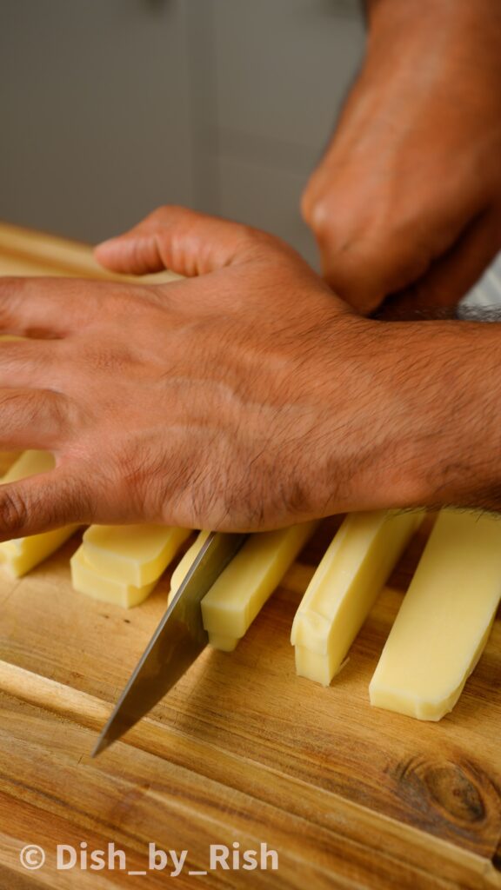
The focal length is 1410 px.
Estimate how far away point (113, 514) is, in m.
0.539
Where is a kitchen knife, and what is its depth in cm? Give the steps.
Position in the image: (172, 639)
Opposite edges: (96, 754), (230, 534)
Size in pixels = √((230 - 96)² + (754 - 534)²) = 258 px
Physical size ≈ 9.5 cm
Depth = focal length × physical size / size in pixels = 1410 × 9.5 / 258 = 51.9 cm
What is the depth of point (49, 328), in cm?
59.3
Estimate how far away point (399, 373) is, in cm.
52.4
